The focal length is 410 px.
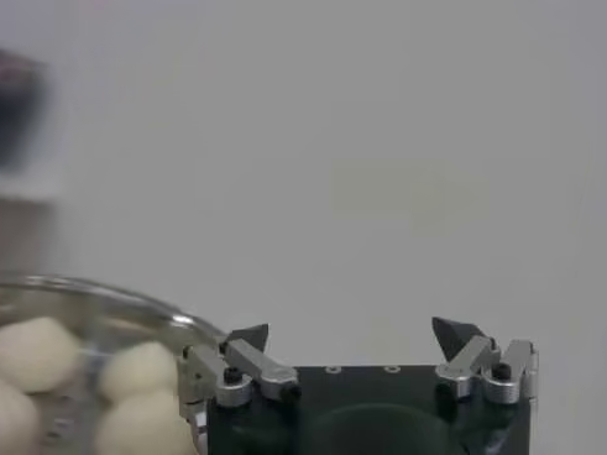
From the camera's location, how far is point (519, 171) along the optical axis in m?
0.53

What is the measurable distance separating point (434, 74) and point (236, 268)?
44.0cm

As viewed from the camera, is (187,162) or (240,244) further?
(187,162)

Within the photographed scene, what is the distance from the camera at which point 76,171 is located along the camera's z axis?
2.929 feet

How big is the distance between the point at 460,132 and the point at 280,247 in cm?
32.7

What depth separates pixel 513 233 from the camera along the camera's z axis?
0.51 metres

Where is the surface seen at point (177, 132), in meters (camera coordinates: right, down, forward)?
(-0.239, -0.180, 0.801)

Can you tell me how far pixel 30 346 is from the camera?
1.194 ft

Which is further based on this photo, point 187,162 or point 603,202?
point 187,162

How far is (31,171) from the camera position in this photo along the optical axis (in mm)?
951

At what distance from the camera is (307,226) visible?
65.5 cm

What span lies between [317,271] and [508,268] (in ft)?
0.90

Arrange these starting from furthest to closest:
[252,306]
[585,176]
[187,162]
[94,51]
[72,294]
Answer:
[94,51] > [187,162] > [252,306] > [585,176] > [72,294]

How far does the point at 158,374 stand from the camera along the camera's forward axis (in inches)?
15.11

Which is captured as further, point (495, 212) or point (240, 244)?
point (240, 244)

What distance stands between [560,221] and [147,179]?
2.308 ft

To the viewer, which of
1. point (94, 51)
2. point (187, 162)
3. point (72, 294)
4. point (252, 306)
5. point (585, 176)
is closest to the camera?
point (72, 294)

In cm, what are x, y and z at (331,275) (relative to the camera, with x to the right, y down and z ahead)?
(4.5, 7.3, 62.3)

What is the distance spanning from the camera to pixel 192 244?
2.417ft

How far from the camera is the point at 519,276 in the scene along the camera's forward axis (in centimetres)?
49.4

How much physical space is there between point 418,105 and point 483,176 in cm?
15.2

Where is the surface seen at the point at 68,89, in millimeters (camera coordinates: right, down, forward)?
(-526, -309, 957)

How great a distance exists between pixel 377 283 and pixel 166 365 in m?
0.31
